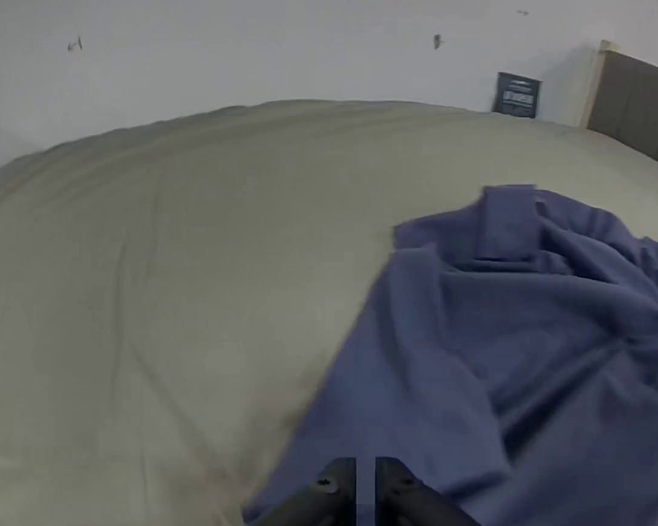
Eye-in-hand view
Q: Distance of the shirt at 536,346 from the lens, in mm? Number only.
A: 207
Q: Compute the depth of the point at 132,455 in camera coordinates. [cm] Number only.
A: 16
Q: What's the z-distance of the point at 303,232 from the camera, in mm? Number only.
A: 322
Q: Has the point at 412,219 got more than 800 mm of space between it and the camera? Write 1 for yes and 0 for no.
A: 0
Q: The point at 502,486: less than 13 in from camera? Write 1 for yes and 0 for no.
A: 1
